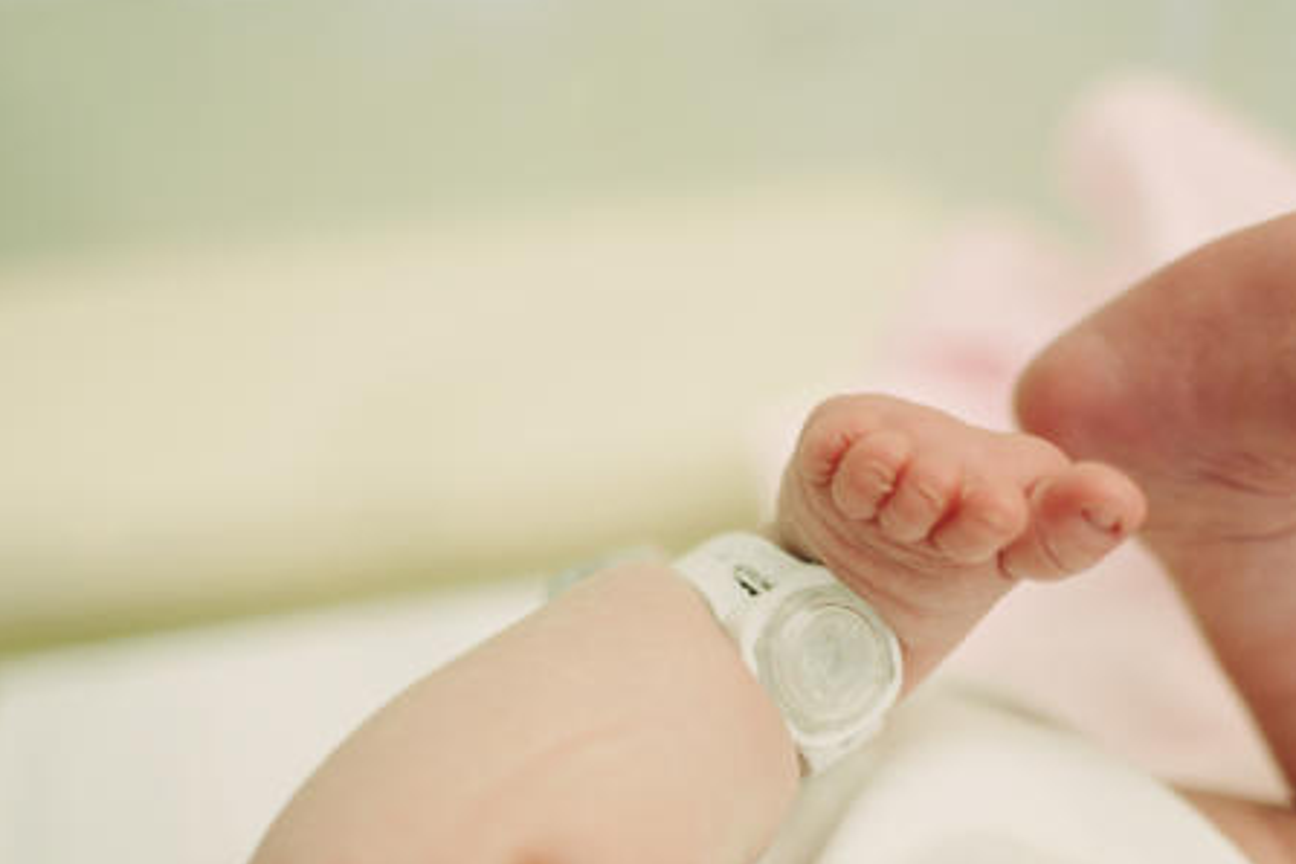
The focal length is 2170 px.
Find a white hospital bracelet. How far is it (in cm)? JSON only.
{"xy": [801, 642], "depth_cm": 29.5}
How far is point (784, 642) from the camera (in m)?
0.294
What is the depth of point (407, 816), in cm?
25.9
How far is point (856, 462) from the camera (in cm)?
26.9
